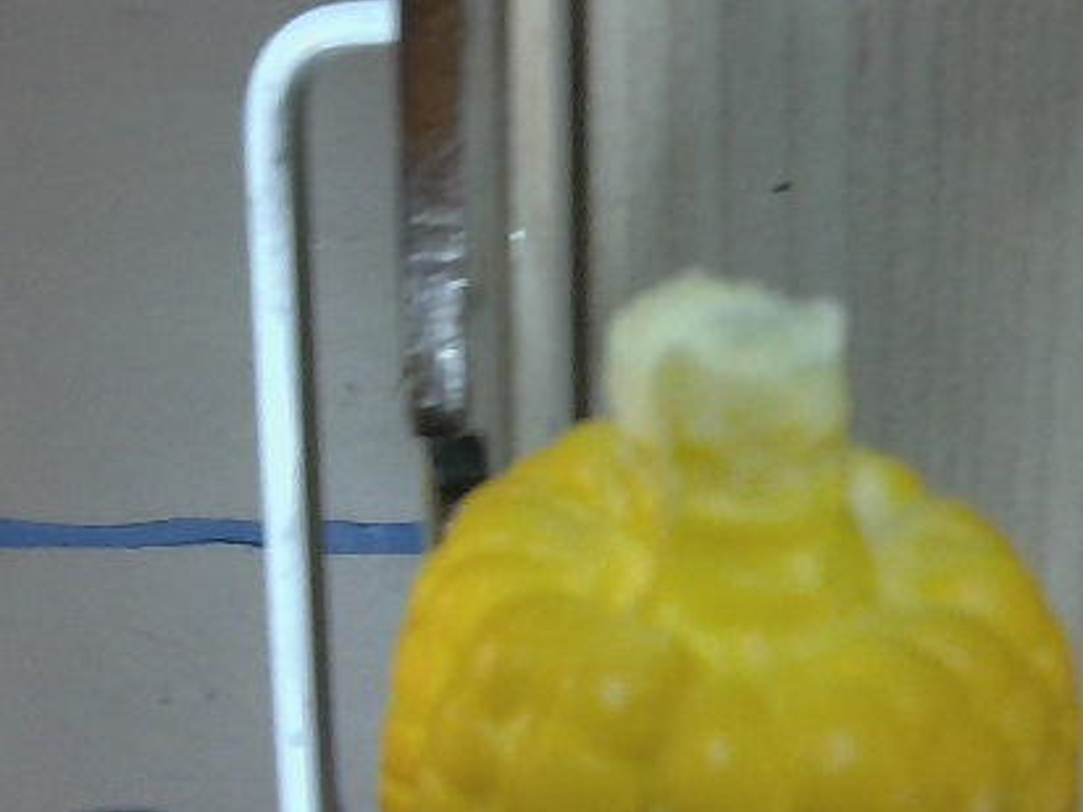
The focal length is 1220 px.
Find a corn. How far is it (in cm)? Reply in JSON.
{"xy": [734, 684], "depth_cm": 10.2}
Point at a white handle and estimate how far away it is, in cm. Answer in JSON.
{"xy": [295, 571], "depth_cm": 22.2}
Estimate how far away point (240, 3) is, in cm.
35.1
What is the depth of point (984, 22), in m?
0.229
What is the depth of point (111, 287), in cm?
36.4
